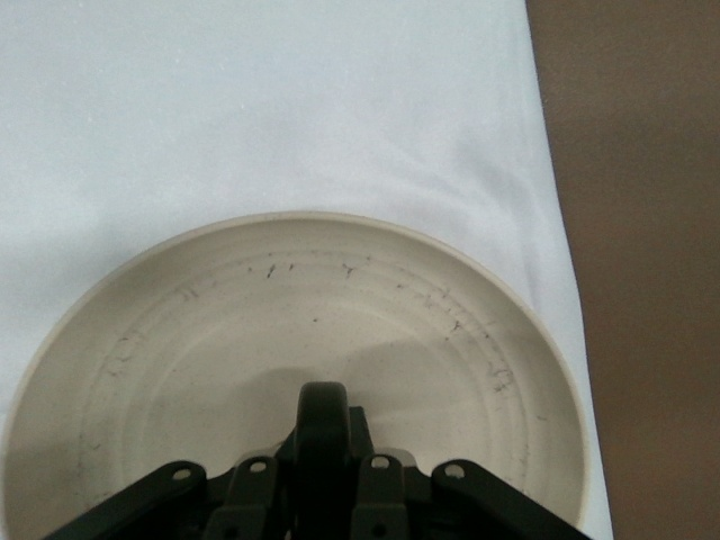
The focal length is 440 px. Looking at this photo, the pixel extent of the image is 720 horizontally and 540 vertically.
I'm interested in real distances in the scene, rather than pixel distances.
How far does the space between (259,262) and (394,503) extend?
105 mm

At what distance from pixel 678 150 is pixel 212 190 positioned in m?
0.203

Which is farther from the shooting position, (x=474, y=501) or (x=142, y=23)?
(x=142, y=23)

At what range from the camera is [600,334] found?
0.204m

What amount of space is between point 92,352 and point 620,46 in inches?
9.73

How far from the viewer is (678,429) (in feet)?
0.710

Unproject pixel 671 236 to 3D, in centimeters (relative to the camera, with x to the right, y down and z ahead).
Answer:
(14.2, -1.6, 19.9)

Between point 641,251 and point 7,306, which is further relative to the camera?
point 641,251

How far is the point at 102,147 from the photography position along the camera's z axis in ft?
0.548

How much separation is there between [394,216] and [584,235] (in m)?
0.089

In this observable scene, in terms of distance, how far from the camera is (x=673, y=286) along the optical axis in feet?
0.666

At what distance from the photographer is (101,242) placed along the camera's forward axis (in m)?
0.173

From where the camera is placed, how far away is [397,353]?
0.610 feet

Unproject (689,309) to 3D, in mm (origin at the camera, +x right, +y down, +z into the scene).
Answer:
(156, 18, 206)

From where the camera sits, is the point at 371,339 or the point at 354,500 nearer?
the point at 354,500

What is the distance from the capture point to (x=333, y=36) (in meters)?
0.166

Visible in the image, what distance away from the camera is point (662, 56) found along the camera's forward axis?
184 millimetres
